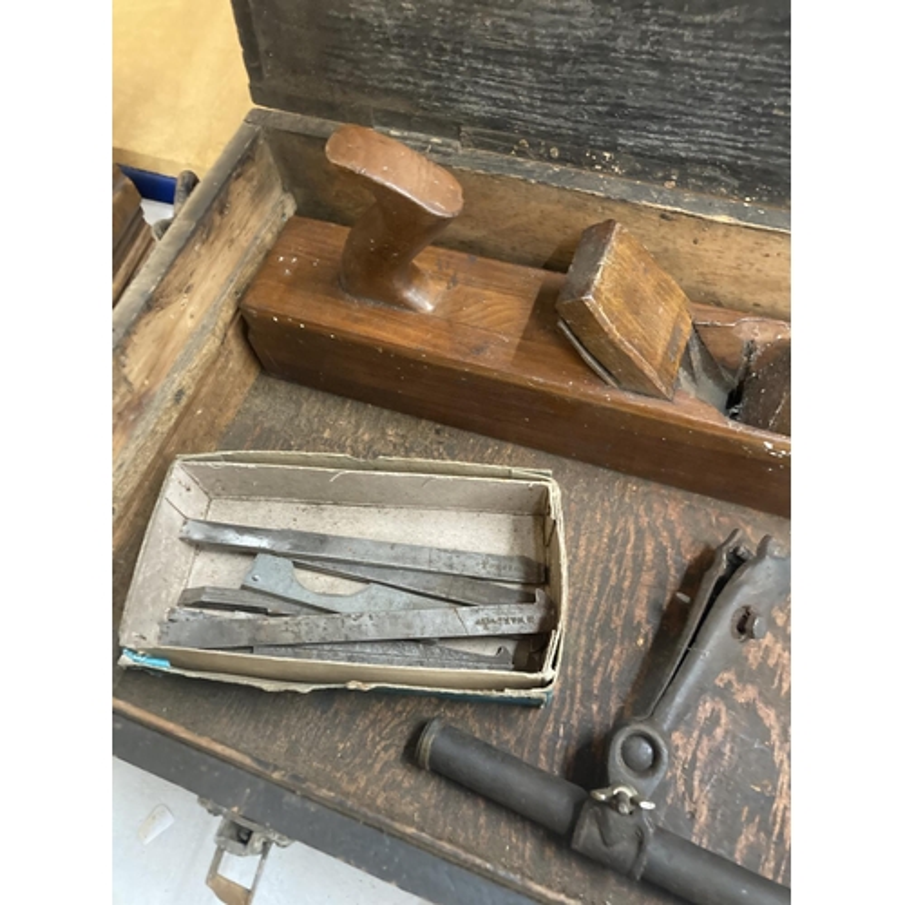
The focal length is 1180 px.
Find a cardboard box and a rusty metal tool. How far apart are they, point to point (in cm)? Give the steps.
Cardboard box: at (344, 514), depth: about 50.8 cm
Rusty metal tool: at (364, 552), depth: about 48.6 cm
Difference in the image plane: about 1.8 cm
Depth difference = 50.8 - 48.6 = 2.2 cm
Straight-line distance = sqrt(difference in the image plane^2 + depth difference^2) = sqrt(1.8^2 + 2.2^2) = 2.8 cm
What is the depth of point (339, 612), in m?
0.477
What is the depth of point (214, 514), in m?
0.510
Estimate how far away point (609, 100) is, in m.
0.443
